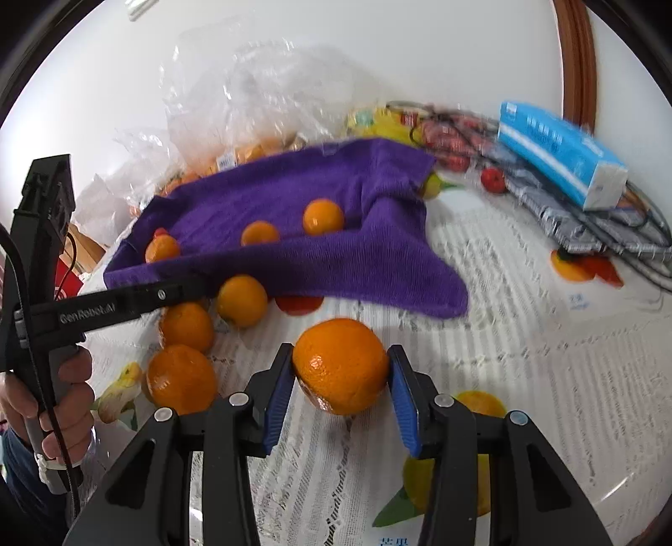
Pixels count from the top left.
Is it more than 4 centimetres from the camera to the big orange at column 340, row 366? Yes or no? yes
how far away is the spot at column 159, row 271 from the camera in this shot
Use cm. About 18.6 centimetres from the camera.
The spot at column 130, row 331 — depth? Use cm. About 19.1 centimetres from the camera.
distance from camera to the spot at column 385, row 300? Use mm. I'd say 153 millimetres.
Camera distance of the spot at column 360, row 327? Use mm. Approximately 114 millimetres.
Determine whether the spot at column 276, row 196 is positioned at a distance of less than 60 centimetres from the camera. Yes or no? yes
